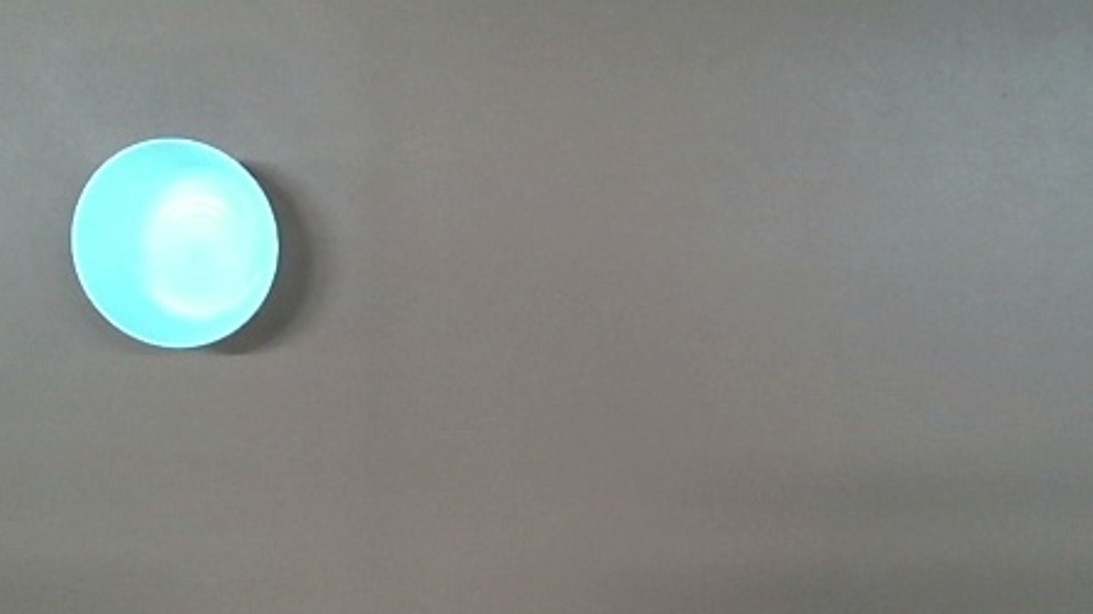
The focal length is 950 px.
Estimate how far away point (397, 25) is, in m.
0.570
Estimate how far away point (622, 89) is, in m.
0.573
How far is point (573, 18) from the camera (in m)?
0.568
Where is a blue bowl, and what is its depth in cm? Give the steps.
Position in the image: (177, 243)
Opposite edges: (176, 138), (176, 348)
Apparent span = 348 - 138 = 210 px
True span ≈ 12.4 cm
Distance from the camera = focal length · true span / apparent span = 950 · 12.4 / 210 = 56.1 cm
